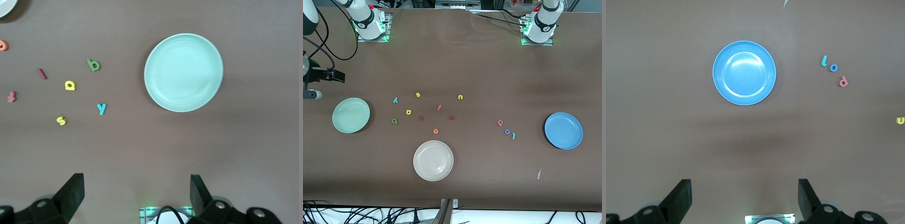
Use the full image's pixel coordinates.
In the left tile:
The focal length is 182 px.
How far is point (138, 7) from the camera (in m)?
0.423
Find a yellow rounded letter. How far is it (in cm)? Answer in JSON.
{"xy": [70, 85], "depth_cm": 48.8}
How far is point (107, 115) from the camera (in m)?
0.523
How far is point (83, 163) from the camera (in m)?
0.585
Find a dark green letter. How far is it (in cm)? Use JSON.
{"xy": [93, 65], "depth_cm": 46.8}
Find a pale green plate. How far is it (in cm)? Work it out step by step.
Pixel: (183, 72)
Opposite edges: (144, 72), (222, 72)
Size in the image = 222 − 144 = 78 px
Actual size ≈ 19.8 cm
Distance from the camera = focal length × actual size / size in the image = 182 × 19.8 / 78 = 46.2 cm
